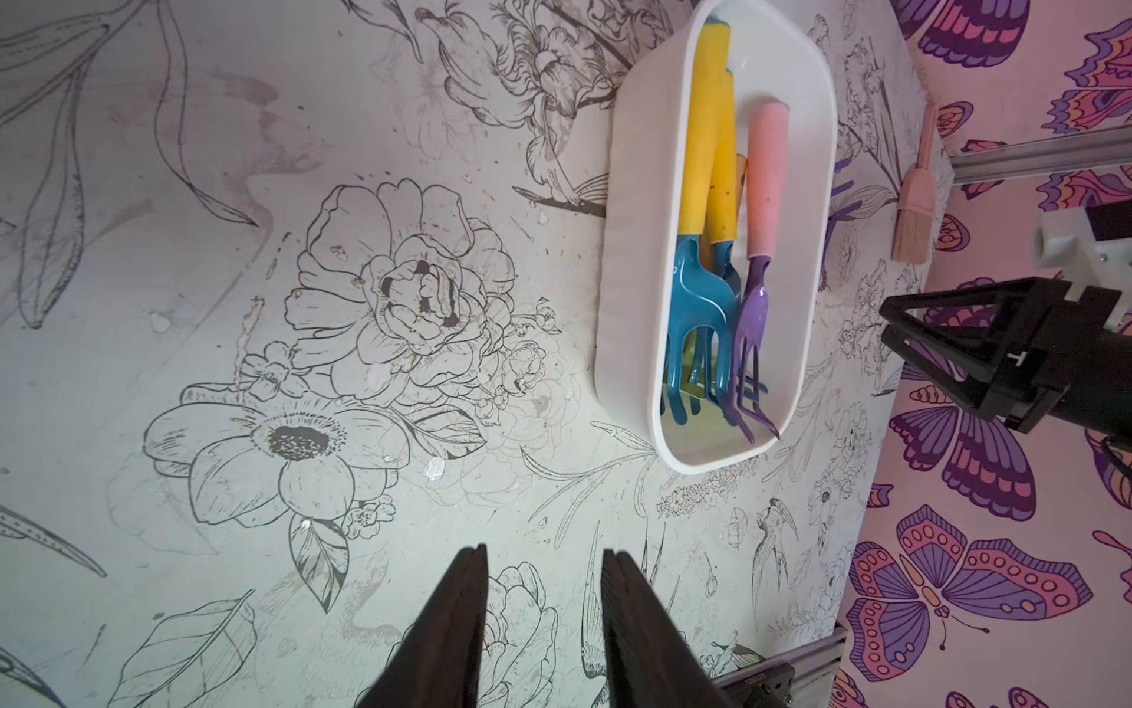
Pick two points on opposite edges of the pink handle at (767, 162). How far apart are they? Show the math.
Actual size ≈ 10.1 cm
Opposite edges: (763, 255), (770, 102)
Size in the image = √((770 − 763)² + (255 − 102)²) = 153 px
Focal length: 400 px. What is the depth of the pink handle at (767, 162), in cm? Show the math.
Distance from the camera = focal length × actual size / size in the image = 400 × 10.1 / 153 = 26.4 cm
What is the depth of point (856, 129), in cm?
42.2
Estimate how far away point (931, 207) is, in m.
0.552
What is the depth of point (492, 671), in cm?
25.6
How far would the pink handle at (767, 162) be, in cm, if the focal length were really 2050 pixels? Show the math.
Distance from the camera = focal length × actual size / size in the image = 2050 × 10.1 / 153 = 135.3 cm
